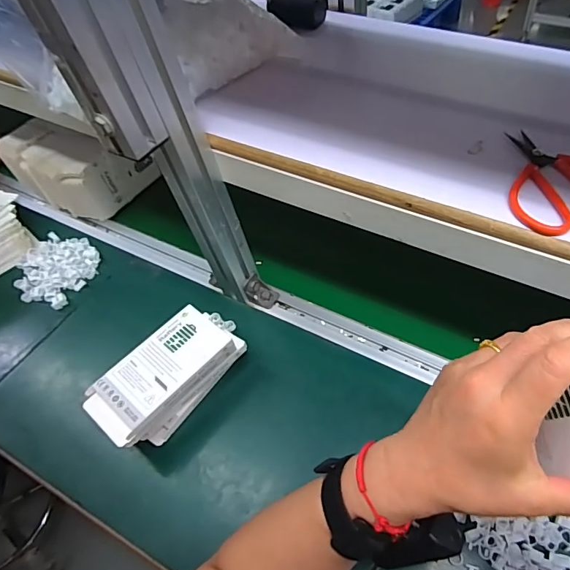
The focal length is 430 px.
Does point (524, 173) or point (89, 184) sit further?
point (89, 184)

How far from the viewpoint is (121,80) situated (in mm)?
362

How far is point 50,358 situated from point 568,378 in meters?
0.600

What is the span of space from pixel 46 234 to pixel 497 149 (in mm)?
659

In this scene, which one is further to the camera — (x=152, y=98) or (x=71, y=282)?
(x=71, y=282)

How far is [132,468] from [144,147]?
32.9 cm

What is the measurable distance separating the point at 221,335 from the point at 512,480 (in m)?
0.343

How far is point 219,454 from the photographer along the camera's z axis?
0.476 m

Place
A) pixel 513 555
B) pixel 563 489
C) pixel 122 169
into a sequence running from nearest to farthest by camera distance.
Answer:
pixel 563 489
pixel 513 555
pixel 122 169

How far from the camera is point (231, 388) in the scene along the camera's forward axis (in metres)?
0.532

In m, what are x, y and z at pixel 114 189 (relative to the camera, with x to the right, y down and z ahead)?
(-0.258, -0.143, 0.735)

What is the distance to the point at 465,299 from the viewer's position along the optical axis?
2.069 feet

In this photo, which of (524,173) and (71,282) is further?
(71,282)

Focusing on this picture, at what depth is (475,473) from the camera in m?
0.209

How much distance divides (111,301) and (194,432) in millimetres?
244

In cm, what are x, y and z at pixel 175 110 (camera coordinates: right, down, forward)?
(-9.1, -15.0, 40.9)

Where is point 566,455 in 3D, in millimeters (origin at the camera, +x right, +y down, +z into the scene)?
(164, 99, 216)

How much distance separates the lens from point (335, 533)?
0.266 m

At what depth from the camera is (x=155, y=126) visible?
40.0 cm

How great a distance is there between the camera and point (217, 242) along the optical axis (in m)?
0.515

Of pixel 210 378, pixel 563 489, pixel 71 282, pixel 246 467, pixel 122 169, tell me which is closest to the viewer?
pixel 563 489

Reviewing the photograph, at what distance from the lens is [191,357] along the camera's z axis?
0.474 metres
